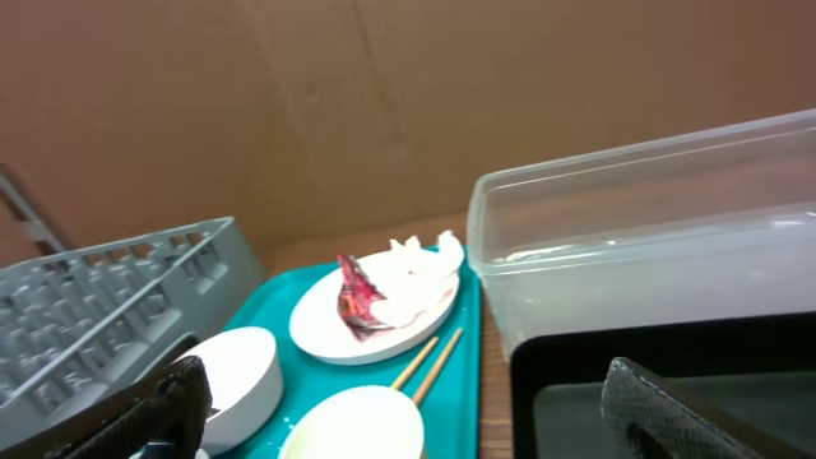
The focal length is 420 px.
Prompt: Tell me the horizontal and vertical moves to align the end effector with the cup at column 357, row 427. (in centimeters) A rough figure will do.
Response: left: 3 centimeters / down: 13 centimeters

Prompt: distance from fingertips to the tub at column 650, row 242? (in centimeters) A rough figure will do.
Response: roughly 22 centimeters

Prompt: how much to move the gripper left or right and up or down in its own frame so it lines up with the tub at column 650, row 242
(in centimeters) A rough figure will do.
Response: right: 15 centimeters / down: 4 centimeters

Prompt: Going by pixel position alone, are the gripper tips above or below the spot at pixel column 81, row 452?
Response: above

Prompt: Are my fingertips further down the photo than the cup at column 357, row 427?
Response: no

